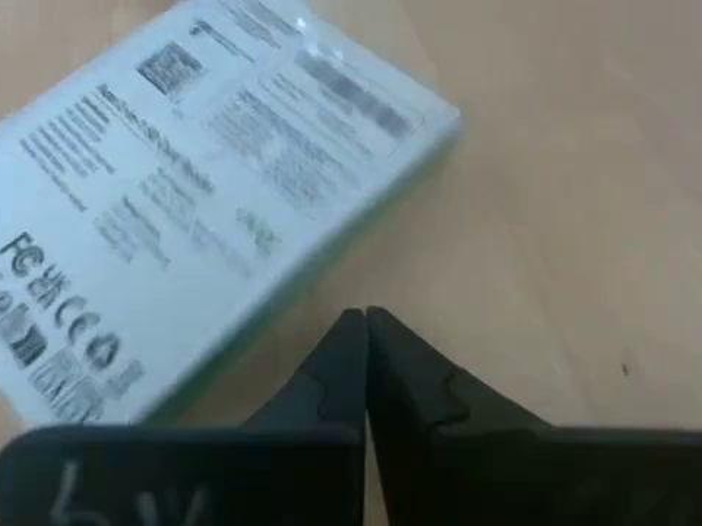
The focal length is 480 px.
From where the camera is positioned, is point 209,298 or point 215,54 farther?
point 215,54

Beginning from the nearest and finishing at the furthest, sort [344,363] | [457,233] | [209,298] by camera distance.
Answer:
[344,363] → [209,298] → [457,233]

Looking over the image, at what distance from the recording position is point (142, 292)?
3.82 inches

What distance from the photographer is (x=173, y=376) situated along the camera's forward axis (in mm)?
91

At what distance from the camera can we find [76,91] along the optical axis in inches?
4.61

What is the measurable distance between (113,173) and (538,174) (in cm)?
10.7

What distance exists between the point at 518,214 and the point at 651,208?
0.034 meters

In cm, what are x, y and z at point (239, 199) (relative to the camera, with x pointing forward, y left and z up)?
(10.7, 2.6, 1.5)

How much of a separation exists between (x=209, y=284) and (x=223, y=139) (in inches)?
1.47

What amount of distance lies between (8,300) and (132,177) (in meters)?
0.038

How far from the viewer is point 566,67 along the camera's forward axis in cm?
14.1

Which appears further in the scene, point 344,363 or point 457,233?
point 457,233

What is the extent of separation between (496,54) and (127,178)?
0.359 feet

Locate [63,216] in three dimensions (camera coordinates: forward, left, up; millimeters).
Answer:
(103, 66, 11)

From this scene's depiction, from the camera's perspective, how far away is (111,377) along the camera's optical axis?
8.9 centimetres

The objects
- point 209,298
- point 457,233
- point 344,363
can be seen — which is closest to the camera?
point 344,363

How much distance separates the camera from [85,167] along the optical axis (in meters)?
0.108

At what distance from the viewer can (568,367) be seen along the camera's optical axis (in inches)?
4.23

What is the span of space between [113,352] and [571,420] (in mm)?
96

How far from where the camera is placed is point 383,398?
84 mm

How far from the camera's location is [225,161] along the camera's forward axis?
110mm

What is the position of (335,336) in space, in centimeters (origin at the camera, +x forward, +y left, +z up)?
(8.8, 0.3, -1.4)
